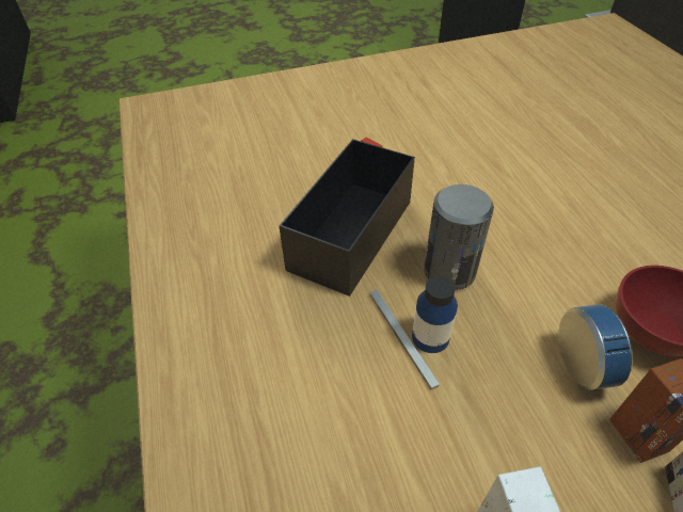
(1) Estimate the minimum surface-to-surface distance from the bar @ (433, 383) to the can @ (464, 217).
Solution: ~7 centimeters
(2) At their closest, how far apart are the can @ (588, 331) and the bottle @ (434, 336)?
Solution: ~12 centimeters
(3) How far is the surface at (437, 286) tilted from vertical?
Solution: ~90 deg
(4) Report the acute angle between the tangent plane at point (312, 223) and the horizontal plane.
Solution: ~90 deg
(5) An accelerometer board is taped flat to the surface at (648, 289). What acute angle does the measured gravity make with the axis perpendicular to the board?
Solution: ~59 deg
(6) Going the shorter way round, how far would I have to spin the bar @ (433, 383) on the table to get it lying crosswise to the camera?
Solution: ~65 deg
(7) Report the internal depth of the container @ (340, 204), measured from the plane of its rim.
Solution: ~8 centimeters
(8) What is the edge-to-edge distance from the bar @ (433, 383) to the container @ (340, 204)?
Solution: ~2 centimeters
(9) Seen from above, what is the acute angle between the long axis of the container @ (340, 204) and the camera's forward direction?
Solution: ~29 deg
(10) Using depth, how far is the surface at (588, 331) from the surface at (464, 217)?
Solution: ~17 centimeters
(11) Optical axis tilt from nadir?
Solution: ~42 deg
